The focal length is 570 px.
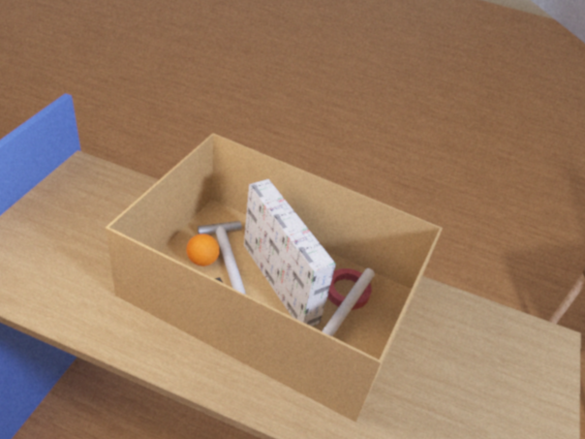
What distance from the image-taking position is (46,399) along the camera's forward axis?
1.960 metres

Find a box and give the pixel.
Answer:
[287, 253]

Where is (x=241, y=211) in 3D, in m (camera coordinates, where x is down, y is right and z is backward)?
(-0.021, -0.137, -1.541)

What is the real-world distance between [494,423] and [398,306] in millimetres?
328

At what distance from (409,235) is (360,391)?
40.3cm

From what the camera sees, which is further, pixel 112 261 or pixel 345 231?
pixel 345 231

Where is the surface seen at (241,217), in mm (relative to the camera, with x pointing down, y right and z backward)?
(-5, -136, -1530)

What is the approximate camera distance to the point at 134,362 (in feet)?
3.890

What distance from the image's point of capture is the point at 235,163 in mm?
1442

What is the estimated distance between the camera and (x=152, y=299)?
1235 millimetres

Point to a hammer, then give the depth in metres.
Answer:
(226, 248), 1.409 metres

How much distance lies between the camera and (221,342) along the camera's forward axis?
1.208 metres

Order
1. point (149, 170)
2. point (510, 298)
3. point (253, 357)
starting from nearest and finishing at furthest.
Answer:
point (253, 357) < point (510, 298) < point (149, 170)

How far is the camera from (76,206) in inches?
58.61

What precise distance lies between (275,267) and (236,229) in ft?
0.681

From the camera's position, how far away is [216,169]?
4.880ft

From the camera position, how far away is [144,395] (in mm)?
2013

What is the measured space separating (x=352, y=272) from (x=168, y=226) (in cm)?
46.4

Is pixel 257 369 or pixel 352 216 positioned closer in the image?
pixel 257 369
